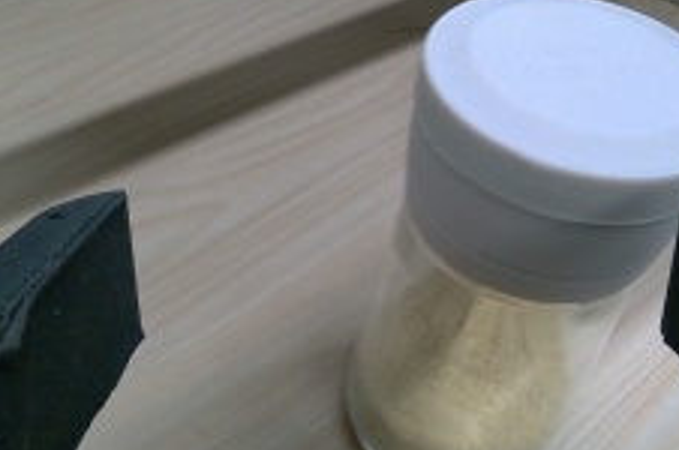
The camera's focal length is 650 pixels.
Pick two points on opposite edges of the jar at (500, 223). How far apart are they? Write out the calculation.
True size ≈ 13.6 cm
Endpoints: (365, 448), (627, 14)
Size in the image = sqrt((627 - 365)^2 + (448 - 14)^2) = 507 px
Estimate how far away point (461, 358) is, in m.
0.15
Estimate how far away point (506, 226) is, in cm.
12.0
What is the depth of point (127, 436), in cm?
19.6
